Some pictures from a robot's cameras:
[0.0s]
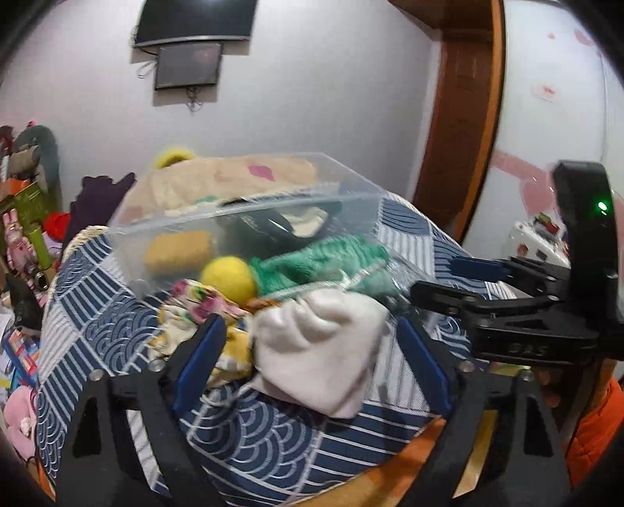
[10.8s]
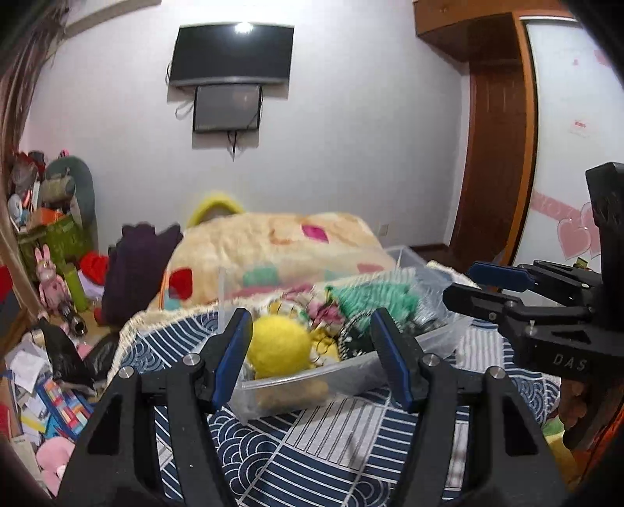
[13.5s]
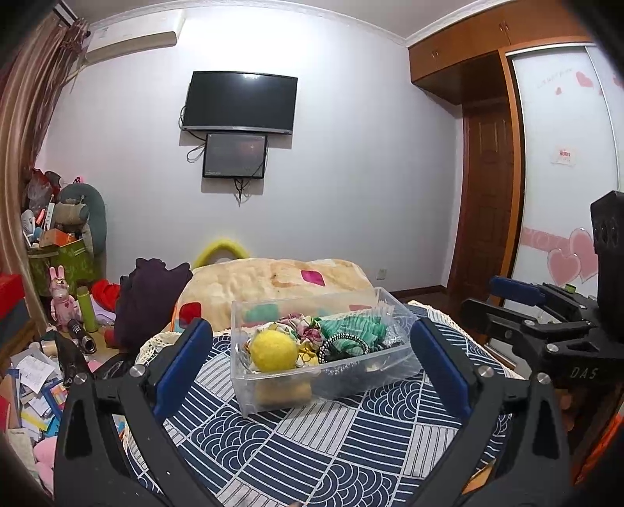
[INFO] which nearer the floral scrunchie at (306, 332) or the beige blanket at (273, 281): The floral scrunchie
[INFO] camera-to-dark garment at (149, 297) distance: 616 millimetres
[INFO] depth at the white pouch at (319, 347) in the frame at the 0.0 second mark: 114 millimetres
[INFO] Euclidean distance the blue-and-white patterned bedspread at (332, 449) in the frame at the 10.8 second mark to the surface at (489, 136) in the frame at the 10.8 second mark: 2436 millimetres
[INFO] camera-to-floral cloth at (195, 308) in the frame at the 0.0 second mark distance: 148 millimetres
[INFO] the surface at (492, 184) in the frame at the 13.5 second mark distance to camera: 1666 millimetres
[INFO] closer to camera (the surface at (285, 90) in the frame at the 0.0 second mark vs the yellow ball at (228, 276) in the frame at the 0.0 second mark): The yellow ball at (228, 276) in the frame at the 0.0 second mark
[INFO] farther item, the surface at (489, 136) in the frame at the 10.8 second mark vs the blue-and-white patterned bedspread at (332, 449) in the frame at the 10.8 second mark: The surface at (489, 136) in the frame at the 10.8 second mark
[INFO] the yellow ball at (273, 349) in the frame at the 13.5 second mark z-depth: 224 millimetres
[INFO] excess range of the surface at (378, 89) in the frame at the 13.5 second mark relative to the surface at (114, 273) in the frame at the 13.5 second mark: 296 millimetres
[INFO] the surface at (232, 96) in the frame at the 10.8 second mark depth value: 1113 millimetres
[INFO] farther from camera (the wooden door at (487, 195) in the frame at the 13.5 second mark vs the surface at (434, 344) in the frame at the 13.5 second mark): The wooden door at (487, 195) in the frame at the 13.5 second mark
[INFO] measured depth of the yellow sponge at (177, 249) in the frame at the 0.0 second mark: 172 millimetres
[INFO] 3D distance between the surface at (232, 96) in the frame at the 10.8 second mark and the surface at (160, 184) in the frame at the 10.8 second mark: 695 millimetres
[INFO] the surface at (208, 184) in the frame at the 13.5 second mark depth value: 1418 millimetres
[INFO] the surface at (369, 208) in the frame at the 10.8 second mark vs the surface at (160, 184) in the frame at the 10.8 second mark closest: The surface at (160, 184) in the frame at the 10.8 second mark
